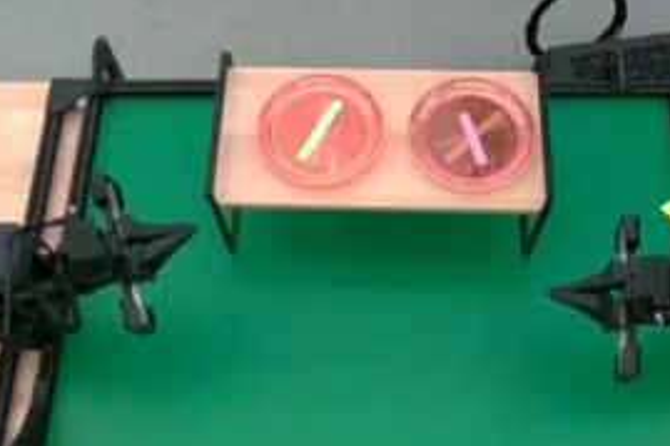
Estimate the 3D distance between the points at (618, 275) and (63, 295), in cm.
60.1
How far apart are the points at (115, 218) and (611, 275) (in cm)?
54.7
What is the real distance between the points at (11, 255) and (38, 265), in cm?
5.0
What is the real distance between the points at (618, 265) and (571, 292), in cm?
5.9
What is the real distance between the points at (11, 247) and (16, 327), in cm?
18.2
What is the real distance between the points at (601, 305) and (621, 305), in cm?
2.4
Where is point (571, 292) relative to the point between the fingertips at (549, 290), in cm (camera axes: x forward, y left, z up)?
-1.4, -2.2, -0.1
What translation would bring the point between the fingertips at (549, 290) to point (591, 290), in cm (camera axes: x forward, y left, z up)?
-0.6, -4.6, 0.1
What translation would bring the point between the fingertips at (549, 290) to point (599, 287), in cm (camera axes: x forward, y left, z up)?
-1.4, -5.2, 0.4
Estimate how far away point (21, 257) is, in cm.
78.8
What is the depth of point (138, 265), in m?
0.841
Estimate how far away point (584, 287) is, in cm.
87.1
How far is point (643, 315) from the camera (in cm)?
83.2
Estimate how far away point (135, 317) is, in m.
0.822
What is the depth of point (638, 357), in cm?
81.7
